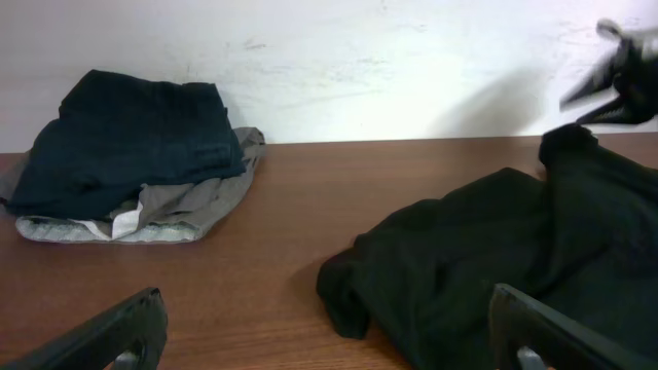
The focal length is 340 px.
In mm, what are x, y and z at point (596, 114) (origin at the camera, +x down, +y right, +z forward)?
(-105, 393, 487)

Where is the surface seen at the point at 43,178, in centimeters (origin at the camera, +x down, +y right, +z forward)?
(-0.9, -32.8, 37.7)

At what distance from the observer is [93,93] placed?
1.626 ft

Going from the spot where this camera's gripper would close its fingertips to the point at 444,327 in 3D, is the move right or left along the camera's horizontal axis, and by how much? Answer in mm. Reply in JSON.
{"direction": "right", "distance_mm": 96}

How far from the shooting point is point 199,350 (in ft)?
0.85

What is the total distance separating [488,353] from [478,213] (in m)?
0.18

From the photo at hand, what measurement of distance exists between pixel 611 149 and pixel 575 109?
9.9cm

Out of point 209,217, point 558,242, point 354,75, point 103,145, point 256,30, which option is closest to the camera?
point 558,242

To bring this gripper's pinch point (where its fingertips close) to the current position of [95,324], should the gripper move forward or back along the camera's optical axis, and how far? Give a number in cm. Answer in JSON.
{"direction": "back", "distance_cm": 2.5}

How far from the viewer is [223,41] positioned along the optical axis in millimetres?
525

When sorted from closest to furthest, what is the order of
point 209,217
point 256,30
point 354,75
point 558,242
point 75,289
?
point 75,289 < point 558,242 < point 209,217 < point 256,30 < point 354,75

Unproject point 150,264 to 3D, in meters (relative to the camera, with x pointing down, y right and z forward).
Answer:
(0.081, -0.185, 0.342)

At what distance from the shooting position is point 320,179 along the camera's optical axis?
50.3cm

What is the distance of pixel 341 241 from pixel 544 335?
311mm

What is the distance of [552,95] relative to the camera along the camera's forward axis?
0.63 meters

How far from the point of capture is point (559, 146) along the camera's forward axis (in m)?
0.51

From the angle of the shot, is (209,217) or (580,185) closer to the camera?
(209,217)

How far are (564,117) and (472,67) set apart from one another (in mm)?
238

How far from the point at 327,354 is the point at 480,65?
0.55 m

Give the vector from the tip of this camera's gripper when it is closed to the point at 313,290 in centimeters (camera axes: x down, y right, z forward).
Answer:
(6.5, -1.5, 22.1)

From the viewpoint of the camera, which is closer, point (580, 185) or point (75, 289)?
point (75, 289)

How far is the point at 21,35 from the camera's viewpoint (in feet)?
1.62

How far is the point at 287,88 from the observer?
0.57 m

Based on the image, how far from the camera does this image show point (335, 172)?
0.52m

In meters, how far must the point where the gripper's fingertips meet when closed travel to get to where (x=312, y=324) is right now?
0.21

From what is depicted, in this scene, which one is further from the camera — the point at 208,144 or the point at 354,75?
the point at 354,75

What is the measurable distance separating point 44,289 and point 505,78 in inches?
28.35
